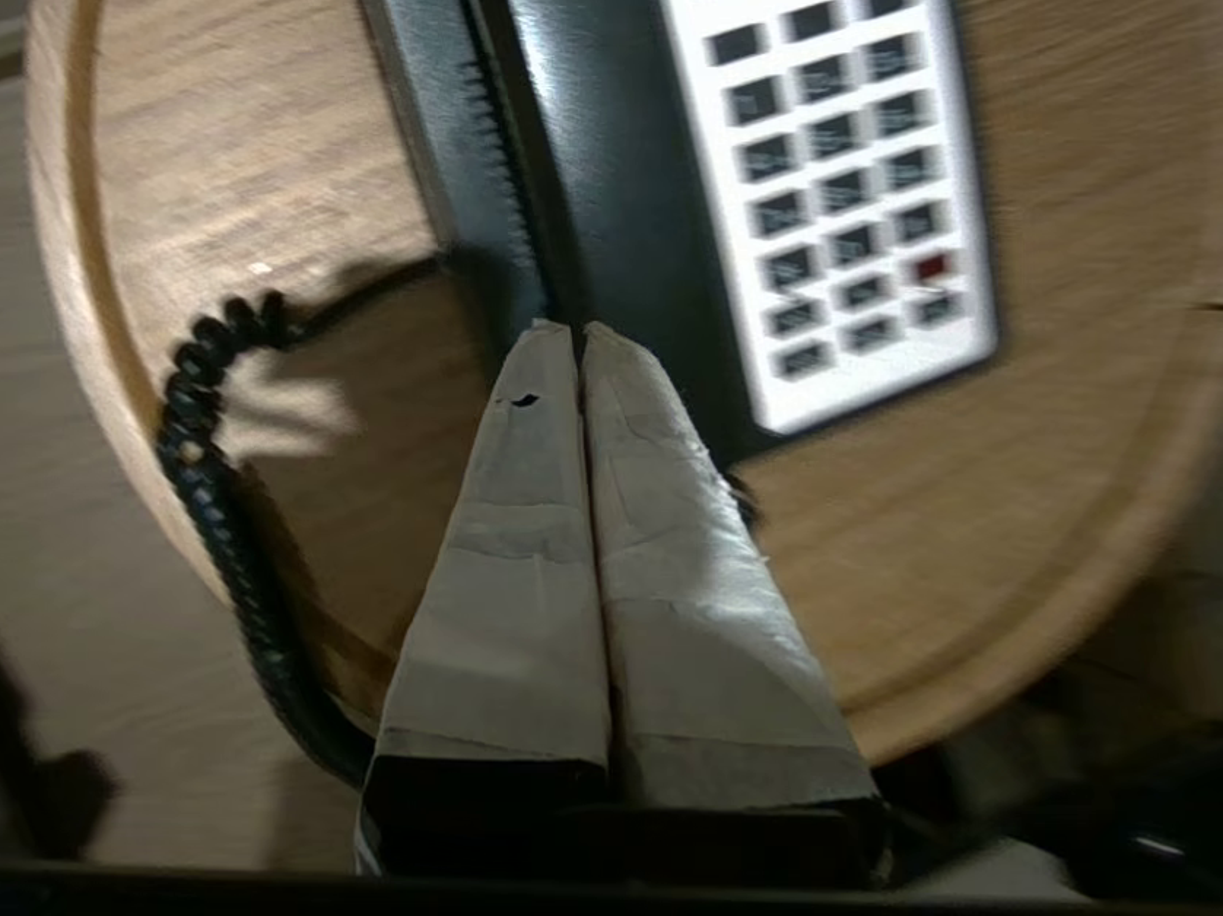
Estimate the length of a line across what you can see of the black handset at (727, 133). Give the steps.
Real span ~ 16.0 cm
Endpoints: (421, 182), (967, 96)
Span in the image = sqrt((967 - 421)**2 + (182 - 96)**2) = 553 px
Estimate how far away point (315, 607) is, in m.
0.279
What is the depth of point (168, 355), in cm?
26.9
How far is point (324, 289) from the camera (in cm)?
27.5
